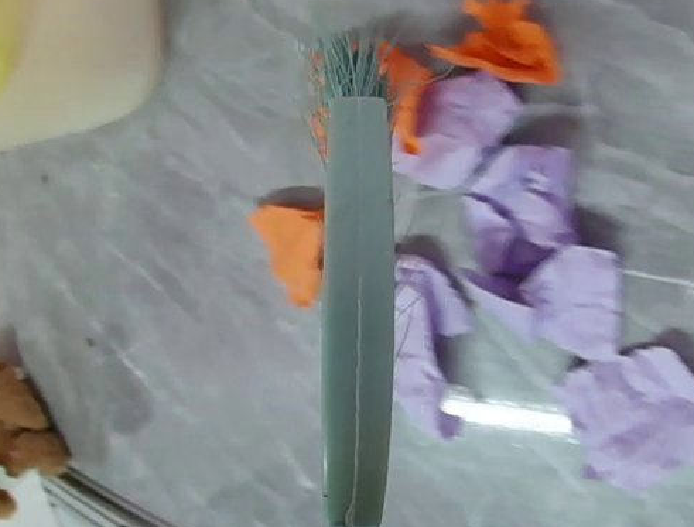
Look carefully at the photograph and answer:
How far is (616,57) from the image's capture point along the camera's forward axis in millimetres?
239

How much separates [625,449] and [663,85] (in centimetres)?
18.6

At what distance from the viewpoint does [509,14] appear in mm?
254

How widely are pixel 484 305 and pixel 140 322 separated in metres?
0.305

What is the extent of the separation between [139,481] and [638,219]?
53.5cm

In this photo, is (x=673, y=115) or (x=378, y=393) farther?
(x=673, y=115)

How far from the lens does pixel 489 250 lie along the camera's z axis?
0.299m

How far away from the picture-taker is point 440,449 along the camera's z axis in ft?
1.139

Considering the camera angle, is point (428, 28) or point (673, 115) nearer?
point (673, 115)

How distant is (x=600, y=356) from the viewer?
0.913 feet

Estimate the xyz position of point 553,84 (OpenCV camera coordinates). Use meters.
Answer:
(0.097, -0.085, 0.260)

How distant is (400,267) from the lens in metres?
0.326

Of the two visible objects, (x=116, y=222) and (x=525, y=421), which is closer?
(x=525, y=421)

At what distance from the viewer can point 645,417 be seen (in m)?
0.271

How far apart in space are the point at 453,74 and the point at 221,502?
0.405m

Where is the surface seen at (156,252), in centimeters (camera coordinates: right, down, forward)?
(-14.8, -1.0, 44.8)

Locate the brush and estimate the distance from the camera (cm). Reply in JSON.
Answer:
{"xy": [354, 308], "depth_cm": 7.7}

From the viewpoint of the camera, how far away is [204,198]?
0.403m
